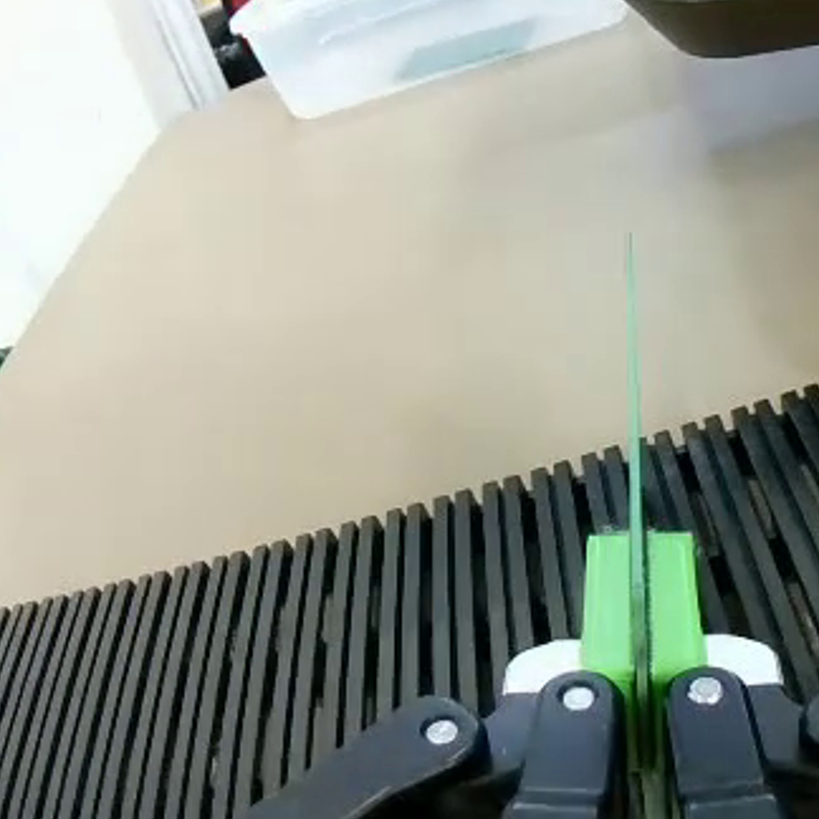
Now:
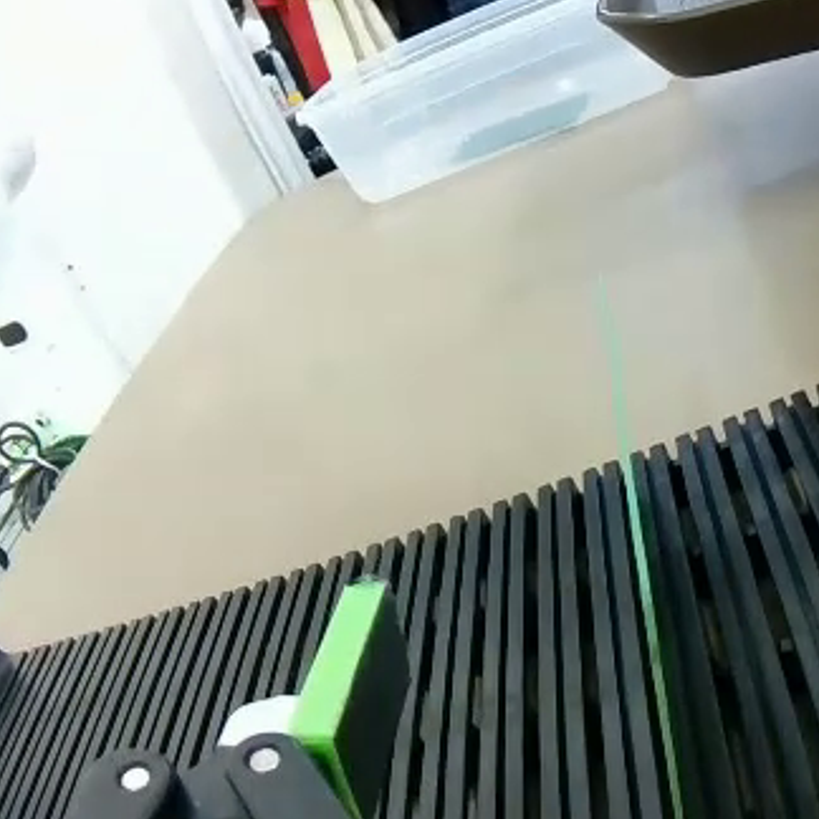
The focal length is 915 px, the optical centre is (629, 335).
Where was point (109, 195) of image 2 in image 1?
[17, 91]
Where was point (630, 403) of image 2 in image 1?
[603, 378]
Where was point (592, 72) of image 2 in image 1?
out of view
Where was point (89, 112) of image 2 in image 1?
[2, 4]
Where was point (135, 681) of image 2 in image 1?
[86, 661]
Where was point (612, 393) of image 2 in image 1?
[591, 358]
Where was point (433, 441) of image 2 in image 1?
[393, 396]
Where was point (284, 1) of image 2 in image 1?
out of view
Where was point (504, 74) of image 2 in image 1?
out of view
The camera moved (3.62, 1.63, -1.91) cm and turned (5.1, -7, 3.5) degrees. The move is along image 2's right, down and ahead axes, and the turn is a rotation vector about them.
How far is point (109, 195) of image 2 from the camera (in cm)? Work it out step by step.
In image 1: (17, 91)
Lens distortion: too large to triangulate
Estimated depth ~ 178.9 cm
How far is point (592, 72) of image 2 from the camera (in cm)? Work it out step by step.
In image 1: out of view, so can't triangulate
Estimated depth ~ 70.9 cm
